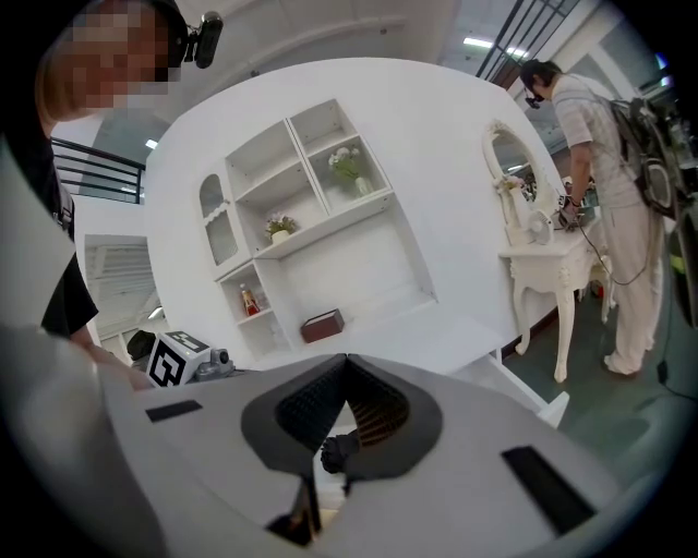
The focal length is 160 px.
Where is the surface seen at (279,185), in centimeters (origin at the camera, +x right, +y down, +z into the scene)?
(-37.5, -47.8, 76.4)

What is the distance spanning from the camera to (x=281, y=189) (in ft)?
2.615

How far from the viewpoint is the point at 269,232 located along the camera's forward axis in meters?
0.868

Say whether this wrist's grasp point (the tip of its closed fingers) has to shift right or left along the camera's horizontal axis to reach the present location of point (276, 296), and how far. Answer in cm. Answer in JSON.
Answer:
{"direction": "left", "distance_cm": 36.5}

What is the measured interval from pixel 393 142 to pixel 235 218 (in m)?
0.994

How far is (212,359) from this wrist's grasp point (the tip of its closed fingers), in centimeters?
19.8

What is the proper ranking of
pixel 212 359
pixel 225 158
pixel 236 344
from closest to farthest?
pixel 212 359 < pixel 225 158 < pixel 236 344

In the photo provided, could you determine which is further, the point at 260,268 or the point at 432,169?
the point at 432,169

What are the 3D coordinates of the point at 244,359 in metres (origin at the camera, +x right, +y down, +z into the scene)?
(-0.815, 0.639, 1.059)

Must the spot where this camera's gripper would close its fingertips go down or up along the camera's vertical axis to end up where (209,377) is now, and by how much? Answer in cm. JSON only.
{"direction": "down", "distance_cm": 7.4}

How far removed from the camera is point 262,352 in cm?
83.1

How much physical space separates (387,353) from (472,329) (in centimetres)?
26.4

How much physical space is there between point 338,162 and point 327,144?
37.6cm

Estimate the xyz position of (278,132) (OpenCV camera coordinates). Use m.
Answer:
(-0.407, -0.813, 0.706)

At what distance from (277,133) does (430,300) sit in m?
1.196

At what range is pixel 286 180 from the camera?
742mm

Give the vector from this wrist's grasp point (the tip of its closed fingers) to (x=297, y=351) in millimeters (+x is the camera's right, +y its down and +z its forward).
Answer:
(-256, 317, 638)

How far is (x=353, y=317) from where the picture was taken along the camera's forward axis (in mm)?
929

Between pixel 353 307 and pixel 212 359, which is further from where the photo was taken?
pixel 353 307

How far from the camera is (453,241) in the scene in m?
0.850

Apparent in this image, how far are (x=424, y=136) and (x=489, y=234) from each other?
2.411 ft

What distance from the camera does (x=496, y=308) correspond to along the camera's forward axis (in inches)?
33.72

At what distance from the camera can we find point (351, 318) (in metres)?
0.923

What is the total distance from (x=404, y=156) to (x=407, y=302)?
0.848 meters

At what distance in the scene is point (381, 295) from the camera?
2.994 feet

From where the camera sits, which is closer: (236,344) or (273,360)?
(273,360)

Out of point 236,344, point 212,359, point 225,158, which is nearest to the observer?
point 212,359
